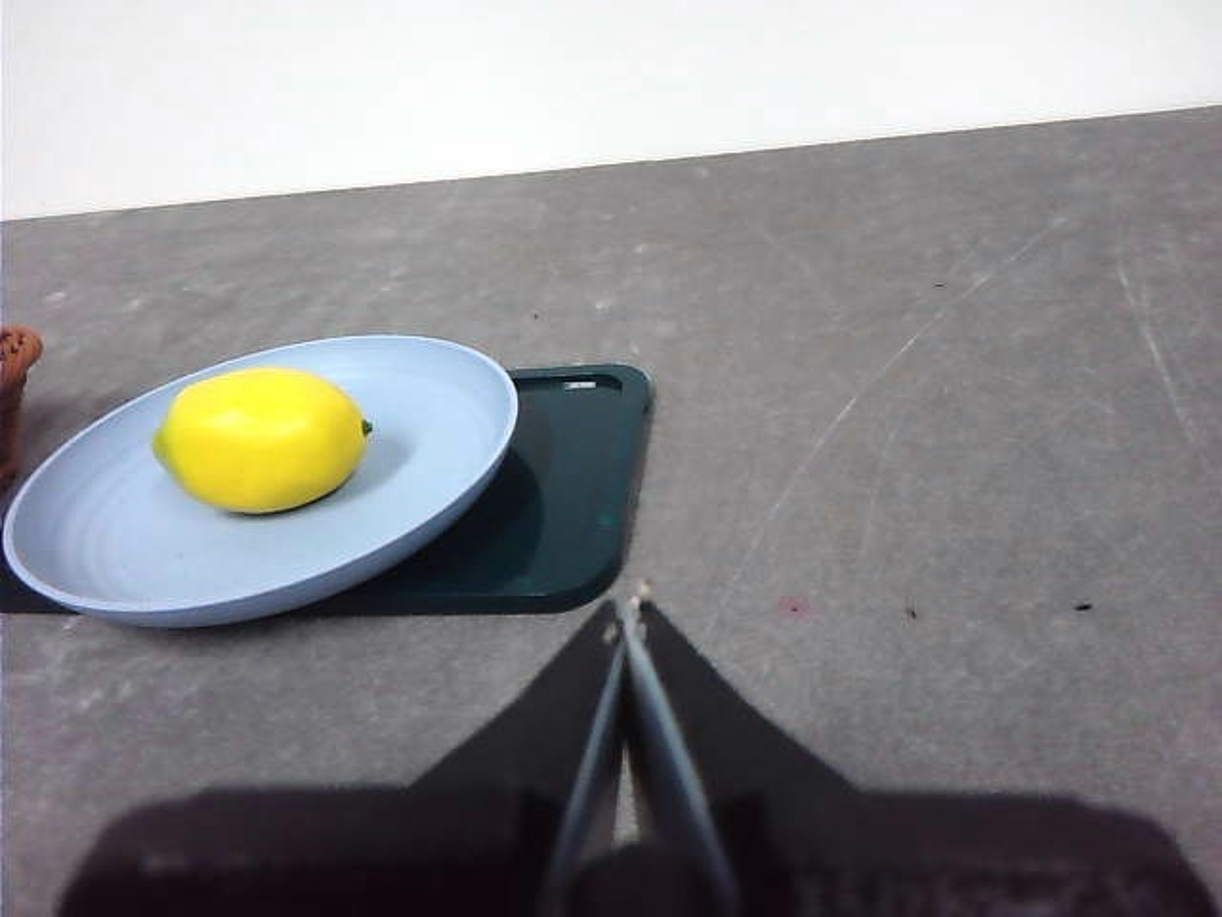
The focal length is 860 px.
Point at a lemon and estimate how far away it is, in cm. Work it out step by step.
Pixel: (260, 440)
Edge pixels: (260, 367), (260, 514)
Apparent span = 514 − 367 = 147 px
Actual span ≈ 5.8 cm
Distance from the camera = focal length × actual span ÷ apparent span = 860 × 5.8 ÷ 147 = 33.9 cm
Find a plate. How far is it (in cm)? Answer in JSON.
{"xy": [430, 430], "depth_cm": 38.5}
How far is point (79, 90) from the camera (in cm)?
72.9
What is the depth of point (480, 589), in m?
0.305
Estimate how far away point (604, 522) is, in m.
0.326
